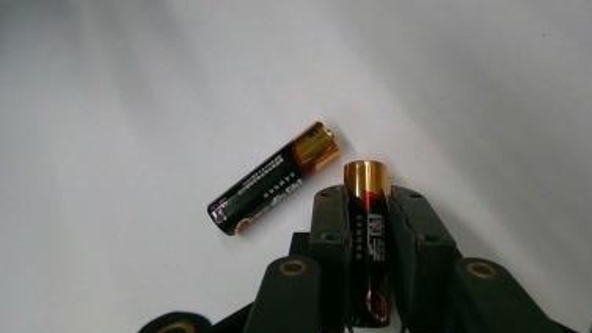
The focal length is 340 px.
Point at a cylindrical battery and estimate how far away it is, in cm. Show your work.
Location: (303, 156)
Edges: (217, 223), (332, 134)
Size in the image = √((332 − 217)² + (223 − 134)²) = 145 px
Actual size ≈ 4.8 cm
Distance from the camera = focal length × actual size / size in the image = 340 × 4.8 / 145 = 11.3 cm
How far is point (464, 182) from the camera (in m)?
0.113
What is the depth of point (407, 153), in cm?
12.1
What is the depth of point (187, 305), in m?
0.122
